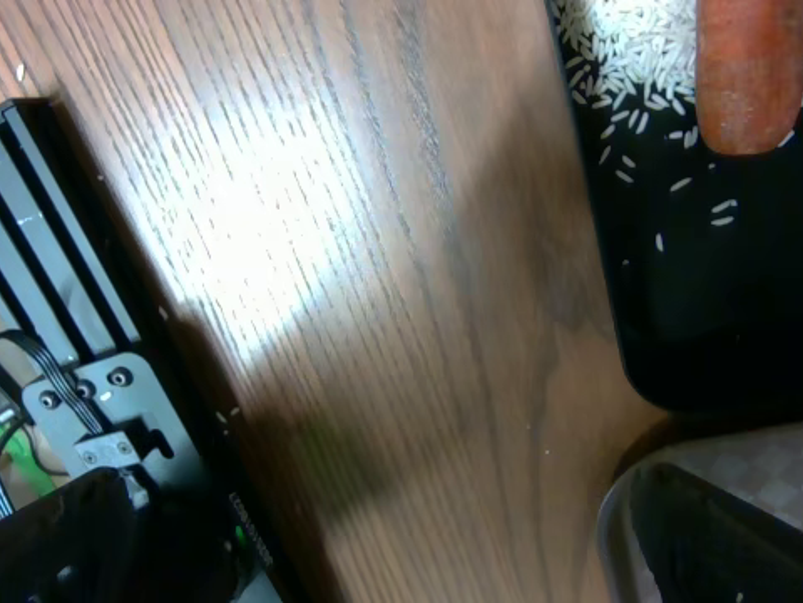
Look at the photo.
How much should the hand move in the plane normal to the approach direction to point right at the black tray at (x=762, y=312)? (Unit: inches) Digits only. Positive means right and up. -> 5.8, -0.9
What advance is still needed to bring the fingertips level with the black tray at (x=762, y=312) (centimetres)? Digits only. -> 11.3
